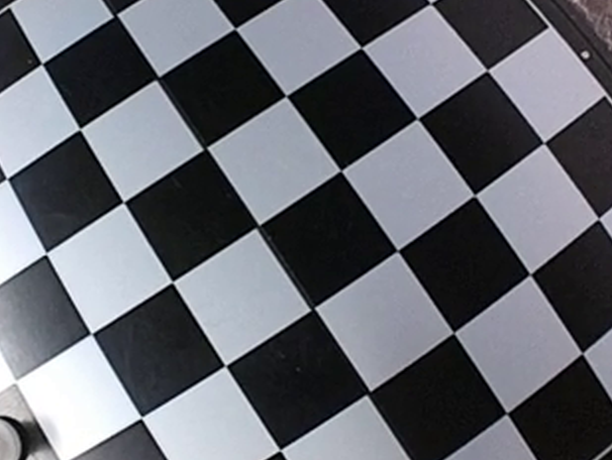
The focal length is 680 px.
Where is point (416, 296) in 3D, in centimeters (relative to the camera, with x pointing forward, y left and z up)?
(21.2, -3.5, -2.1)

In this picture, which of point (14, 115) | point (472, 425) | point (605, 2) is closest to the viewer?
point (472, 425)

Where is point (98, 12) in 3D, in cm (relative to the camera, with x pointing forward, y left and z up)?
(23.2, 7.5, 8.0)

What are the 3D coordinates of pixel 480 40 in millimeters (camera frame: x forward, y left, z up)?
(228, -62, 65)

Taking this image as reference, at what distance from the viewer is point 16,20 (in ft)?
0.76

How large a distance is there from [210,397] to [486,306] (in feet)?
0.30

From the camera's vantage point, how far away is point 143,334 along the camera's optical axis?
8.25 inches

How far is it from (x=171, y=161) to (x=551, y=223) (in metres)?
0.13

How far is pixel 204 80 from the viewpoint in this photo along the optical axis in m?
0.23

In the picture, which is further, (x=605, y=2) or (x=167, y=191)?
(x=605, y=2)

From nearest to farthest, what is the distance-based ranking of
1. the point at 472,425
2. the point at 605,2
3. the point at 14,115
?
the point at 472,425, the point at 14,115, the point at 605,2

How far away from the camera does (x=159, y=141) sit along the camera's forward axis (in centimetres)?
22.2

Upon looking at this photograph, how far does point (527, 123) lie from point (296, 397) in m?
0.12

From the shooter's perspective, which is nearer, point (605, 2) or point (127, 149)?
point (127, 149)

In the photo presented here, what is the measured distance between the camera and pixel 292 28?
0.752 feet

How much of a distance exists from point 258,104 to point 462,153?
0.07 metres

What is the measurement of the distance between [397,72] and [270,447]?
129 millimetres

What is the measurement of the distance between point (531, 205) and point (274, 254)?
8.6cm

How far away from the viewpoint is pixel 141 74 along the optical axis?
22.7cm

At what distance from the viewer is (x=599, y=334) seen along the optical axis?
0.686 feet

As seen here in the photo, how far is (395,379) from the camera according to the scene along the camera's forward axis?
0.21 metres

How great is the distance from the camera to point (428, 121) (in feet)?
0.73
